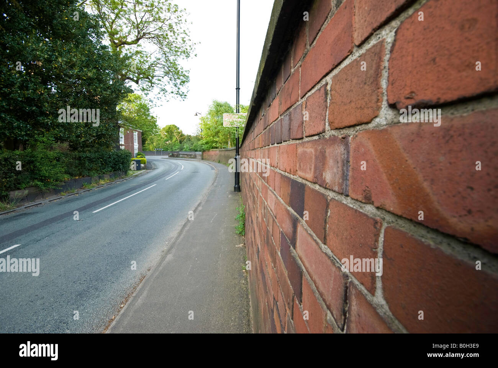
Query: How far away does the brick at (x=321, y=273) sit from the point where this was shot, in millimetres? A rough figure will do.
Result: 395
